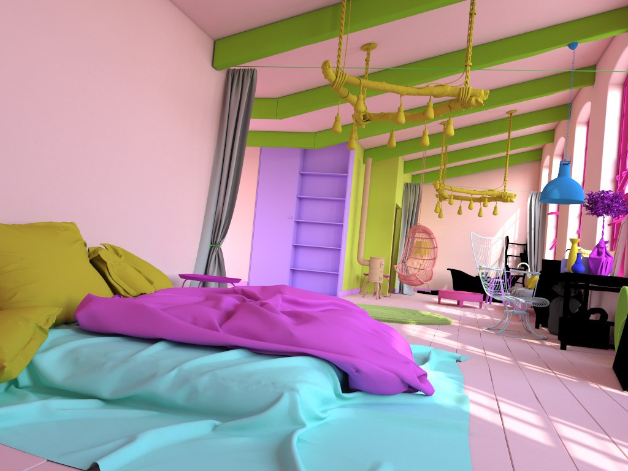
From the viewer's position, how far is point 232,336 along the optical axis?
8.81 ft

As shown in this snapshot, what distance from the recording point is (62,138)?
380cm

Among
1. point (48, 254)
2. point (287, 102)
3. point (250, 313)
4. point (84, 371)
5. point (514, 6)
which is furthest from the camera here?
point (287, 102)

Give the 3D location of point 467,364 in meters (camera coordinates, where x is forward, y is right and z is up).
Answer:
(4.31, 1.22, -0.97)

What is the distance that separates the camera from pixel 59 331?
2.80 m

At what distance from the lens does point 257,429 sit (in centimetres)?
220

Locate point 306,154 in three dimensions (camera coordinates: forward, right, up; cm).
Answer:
(1081, -14, 173)

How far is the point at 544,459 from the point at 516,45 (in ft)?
19.7

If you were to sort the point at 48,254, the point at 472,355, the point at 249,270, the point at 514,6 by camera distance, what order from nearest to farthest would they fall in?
1. the point at 48,254
2. the point at 472,355
3. the point at 514,6
4. the point at 249,270

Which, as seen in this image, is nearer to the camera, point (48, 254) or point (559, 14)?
point (48, 254)

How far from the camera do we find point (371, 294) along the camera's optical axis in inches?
484

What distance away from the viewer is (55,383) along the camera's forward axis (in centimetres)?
244

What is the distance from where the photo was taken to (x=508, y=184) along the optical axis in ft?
48.3

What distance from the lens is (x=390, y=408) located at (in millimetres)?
2782

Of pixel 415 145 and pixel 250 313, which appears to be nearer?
pixel 250 313

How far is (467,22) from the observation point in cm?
635

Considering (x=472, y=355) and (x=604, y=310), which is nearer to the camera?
(x=472, y=355)

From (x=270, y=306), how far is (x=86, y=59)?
244 centimetres

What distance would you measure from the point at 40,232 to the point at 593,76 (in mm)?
8413

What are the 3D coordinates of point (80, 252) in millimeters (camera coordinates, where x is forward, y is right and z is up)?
(3340, -1433, -65)

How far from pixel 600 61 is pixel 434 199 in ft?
23.6

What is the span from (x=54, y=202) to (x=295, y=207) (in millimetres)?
6990

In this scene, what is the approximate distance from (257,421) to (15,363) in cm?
108
